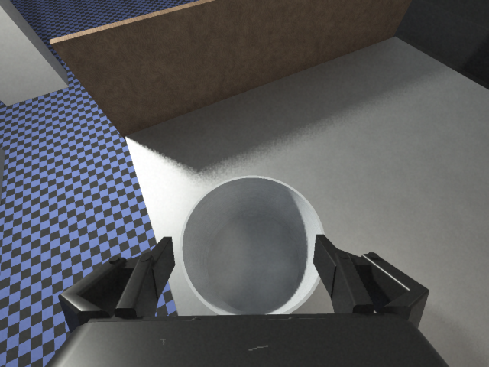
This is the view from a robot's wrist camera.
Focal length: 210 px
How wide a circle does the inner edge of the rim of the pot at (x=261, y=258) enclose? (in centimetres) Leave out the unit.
20.2
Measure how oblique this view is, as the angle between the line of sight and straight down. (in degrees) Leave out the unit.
30
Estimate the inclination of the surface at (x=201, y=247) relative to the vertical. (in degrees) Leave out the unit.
1
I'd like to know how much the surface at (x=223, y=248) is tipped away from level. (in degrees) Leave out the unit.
0
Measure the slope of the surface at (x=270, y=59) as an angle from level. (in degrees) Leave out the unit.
90
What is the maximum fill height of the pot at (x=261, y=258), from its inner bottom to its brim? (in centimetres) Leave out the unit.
16.7
